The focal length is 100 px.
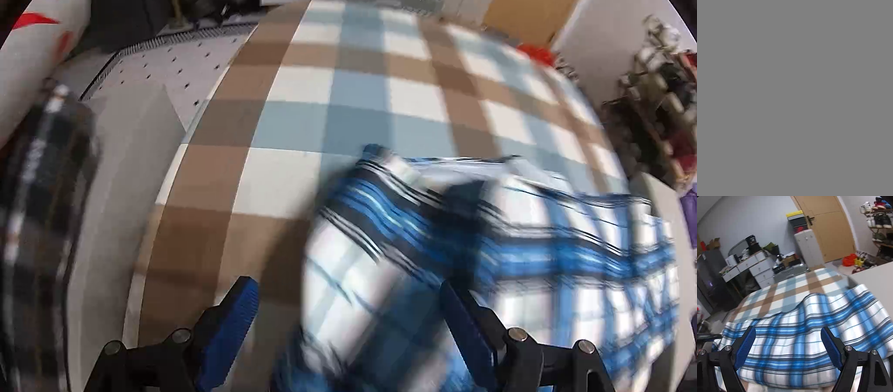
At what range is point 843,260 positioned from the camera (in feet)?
4.826

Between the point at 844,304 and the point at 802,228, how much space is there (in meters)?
1.432

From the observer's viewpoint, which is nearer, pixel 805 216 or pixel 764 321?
pixel 764 321

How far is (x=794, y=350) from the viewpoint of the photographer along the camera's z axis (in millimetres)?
196

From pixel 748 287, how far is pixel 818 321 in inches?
68.79

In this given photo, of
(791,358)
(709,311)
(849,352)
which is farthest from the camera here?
(709,311)

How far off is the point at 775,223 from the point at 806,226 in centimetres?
63.5

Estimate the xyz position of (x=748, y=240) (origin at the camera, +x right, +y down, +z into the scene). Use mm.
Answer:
(-696, -838, 1246)

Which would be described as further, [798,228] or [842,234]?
[842,234]

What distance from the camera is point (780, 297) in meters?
0.488

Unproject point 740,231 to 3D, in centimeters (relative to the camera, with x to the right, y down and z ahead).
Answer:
(-103.4, -124.6, 146.8)

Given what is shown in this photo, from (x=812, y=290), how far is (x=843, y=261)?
1.367 meters

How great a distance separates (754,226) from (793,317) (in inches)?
76.40

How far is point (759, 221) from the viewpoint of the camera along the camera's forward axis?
4.643 feet

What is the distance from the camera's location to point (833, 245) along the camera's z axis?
5.658 ft

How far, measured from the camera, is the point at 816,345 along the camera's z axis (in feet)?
0.627

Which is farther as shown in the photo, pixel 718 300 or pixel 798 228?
pixel 718 300

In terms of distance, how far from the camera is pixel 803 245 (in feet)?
4.223

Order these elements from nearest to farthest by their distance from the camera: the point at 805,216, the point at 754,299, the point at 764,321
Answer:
the point at 764,321, the point at 754,299, the point at 805,216

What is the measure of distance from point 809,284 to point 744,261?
4.324ft

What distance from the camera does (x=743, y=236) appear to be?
1.528 meters

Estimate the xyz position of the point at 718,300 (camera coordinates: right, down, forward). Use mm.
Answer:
(-1662, 125, 1713)

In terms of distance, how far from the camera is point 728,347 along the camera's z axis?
0.211 feet
